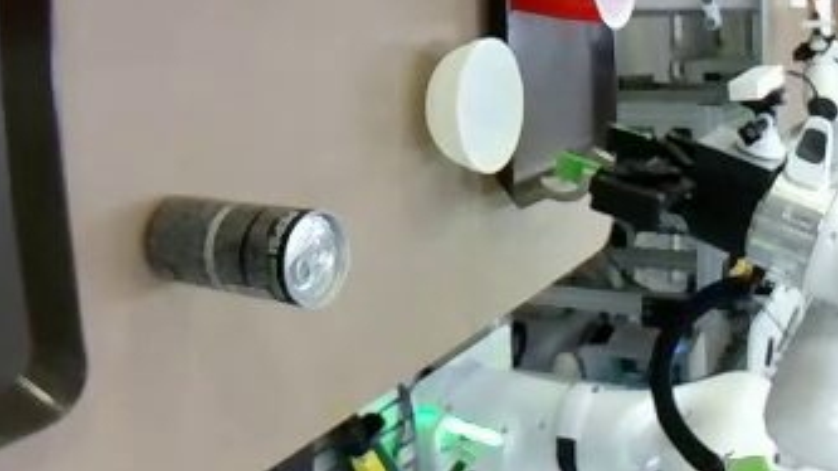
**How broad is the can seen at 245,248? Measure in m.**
0.053 metres.

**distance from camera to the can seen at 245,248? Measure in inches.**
20.0 inches.

